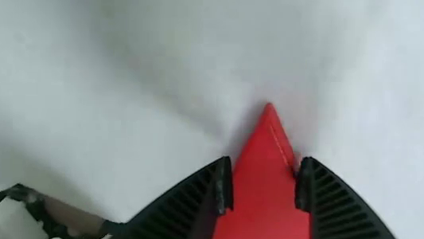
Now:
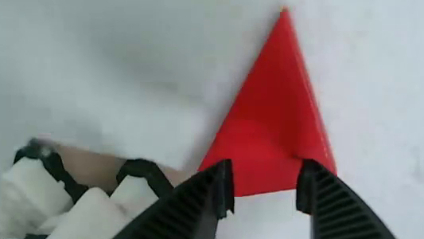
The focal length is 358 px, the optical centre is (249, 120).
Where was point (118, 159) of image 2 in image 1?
[103, 220]
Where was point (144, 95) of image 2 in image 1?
[142, 180]
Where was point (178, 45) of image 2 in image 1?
[187, 151]
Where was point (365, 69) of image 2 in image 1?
hidden
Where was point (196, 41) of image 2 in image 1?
[205, 152]
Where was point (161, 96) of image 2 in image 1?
[160, 184]
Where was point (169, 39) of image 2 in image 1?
[180, 145]
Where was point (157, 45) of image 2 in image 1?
[166, 146]
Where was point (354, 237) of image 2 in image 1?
on the gripper
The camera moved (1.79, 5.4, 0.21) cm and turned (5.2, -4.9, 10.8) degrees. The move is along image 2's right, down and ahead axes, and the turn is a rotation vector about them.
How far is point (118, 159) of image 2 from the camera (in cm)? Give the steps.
In image 1: (103, 220)
Lens distortion: small
Corrected for the turn = (103, 220) rotated by (-5.2, 4.9, -10.8) degrees = (157, 276)
Parallax in y = 276 - 159 = 117 px
Pixels from centre = 276 - 120 = 156 px
Depth = (focal length · move down - pixels from centre · move ahead) / parallax = (358 · 5.4 - 156 · 0.21) / 117 = (1933.2 - 32.76) / 117 = 1900.44 / 117 = 16.2 cm
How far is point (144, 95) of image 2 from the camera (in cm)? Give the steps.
In image 1: (142, 180)
Lens distortion: small
Corrected for the turn = (142, 180) rotated by (-5.2, 4.9, -10.8) degrees = (189, 229)
Parallax in y = 229 - 95 = 134 px
Pixels from centre = 229 - 120 = 109 px
Depth = (focal length · move down - pixels from centre · move ahead) / parallax = (358 · 5.4 - 109 · 0.21) / 134 = (1933.2 - 22.89) / 134 = 1910.31 / 134 = 14.3 cm
